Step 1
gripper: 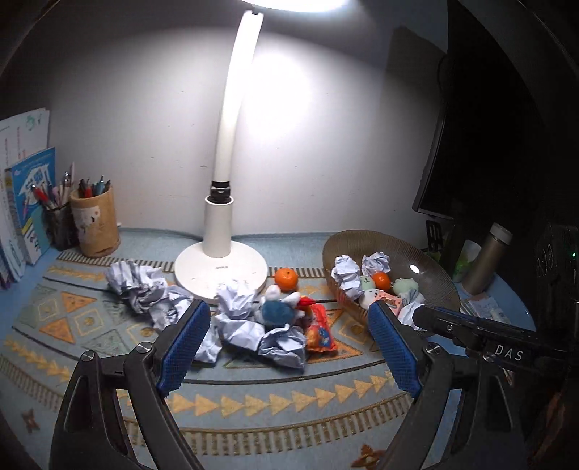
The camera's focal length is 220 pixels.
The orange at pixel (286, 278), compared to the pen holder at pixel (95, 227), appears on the right side in the image.
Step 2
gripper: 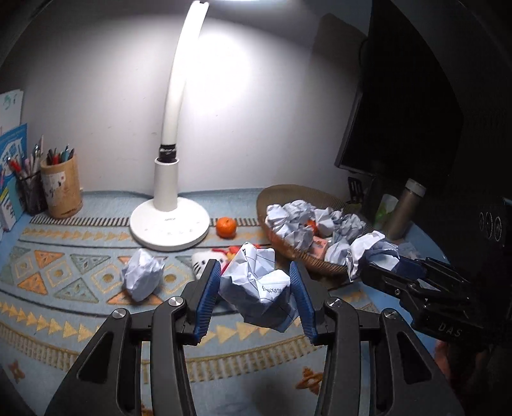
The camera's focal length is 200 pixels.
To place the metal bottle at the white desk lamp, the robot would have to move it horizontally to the left in the image.
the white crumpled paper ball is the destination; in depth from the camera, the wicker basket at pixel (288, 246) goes closer
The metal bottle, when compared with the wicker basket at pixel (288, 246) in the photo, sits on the right.
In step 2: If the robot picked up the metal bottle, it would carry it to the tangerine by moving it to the left in the frame.
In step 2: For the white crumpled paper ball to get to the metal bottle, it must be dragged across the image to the right.
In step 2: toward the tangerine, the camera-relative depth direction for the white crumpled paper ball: farther
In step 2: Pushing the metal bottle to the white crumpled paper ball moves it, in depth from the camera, closer
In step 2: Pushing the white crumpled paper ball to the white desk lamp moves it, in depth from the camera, farther
